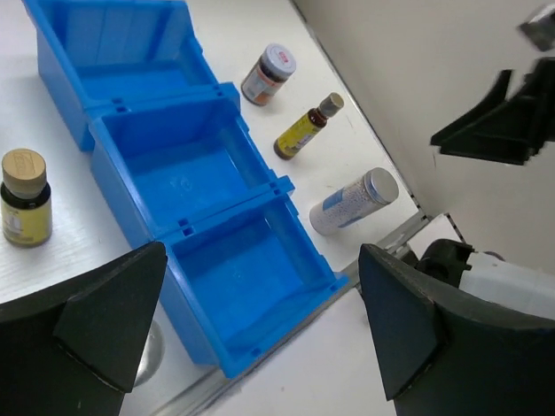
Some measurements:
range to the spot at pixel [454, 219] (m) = 0.86
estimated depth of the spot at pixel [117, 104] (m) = 0.37
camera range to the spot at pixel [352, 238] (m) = 0.66
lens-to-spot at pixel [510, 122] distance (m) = 0.35
